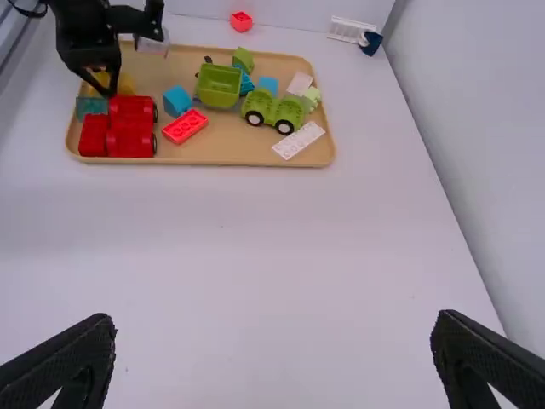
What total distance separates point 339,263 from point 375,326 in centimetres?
8.5

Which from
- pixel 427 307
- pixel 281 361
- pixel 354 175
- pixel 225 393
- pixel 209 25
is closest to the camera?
pixel 225 393

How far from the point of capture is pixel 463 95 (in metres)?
0.530

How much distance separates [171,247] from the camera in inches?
15.54

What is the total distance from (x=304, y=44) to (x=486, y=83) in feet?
1.160

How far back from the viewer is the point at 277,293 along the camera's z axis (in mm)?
387

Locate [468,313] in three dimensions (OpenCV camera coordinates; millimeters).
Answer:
(247, 133, 419)

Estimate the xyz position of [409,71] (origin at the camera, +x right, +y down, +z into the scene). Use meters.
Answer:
(0.277, -0.280, 0.677)

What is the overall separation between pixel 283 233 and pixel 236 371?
0.172m

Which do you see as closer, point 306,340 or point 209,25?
point 306,340

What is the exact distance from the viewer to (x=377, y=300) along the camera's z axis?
0.405m

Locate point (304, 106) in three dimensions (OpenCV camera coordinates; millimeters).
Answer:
(51, -167, 548)

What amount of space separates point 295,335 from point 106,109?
386mm

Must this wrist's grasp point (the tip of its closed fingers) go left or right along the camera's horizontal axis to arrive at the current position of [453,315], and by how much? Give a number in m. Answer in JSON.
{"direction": "right", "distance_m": 0.046}

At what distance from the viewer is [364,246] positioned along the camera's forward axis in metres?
0.444

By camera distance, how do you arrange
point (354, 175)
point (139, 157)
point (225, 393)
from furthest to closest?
point (354, 175) → point (139, 157) → point (225, 393)

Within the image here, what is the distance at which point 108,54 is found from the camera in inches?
16.42

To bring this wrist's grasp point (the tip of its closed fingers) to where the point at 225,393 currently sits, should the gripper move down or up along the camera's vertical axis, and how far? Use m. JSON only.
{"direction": "down", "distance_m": 0.145}

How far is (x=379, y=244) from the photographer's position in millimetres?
450

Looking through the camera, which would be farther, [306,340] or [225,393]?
[306,340]

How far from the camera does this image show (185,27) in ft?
2.113

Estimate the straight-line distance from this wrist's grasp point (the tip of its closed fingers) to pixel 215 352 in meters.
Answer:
0.278

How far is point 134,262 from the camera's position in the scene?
0.377 m

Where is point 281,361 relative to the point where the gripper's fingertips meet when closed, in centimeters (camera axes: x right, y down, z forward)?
(0.8, 12.5, 25.3)

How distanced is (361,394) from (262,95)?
43.0cm

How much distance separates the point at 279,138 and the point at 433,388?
1.250 ft

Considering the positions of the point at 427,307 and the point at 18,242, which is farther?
the point at 427,307
